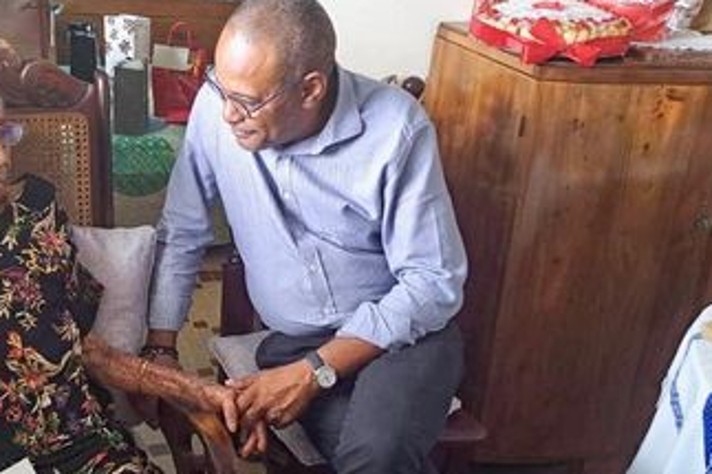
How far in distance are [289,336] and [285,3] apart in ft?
2.11

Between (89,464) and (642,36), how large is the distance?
1.56 m

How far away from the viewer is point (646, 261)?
2237 millimetres

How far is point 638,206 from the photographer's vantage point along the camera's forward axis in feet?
7.11

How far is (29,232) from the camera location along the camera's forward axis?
4.95 ft

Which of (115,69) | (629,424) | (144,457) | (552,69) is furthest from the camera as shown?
(115,69)

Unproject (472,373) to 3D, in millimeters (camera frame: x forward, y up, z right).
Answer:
(2240, -328, 277)

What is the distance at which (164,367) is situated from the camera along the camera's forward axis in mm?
1635

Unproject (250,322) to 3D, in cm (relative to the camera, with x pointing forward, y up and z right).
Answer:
(197, -18, -23)

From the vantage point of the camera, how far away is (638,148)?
2.11m

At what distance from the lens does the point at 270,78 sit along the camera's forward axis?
4.97 feet

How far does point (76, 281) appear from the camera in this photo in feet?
5.17

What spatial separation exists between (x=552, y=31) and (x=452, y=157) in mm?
416

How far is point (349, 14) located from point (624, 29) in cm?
68

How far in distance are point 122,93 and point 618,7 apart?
2.04 meters

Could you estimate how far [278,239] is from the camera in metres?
1.73

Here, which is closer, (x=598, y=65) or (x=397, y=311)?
(x=397, y=311)

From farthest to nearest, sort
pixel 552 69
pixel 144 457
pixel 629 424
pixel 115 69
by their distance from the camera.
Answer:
1. pixel 115 69
2. pixel 629 424
3. pixel 552 69
4. pixel 144 457

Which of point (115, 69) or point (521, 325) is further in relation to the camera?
point (115, 69)

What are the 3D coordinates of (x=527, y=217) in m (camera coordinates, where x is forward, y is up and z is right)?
(2.08, 0.04, 0.37)

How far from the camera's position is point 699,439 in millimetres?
1352

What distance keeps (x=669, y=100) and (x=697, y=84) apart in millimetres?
74
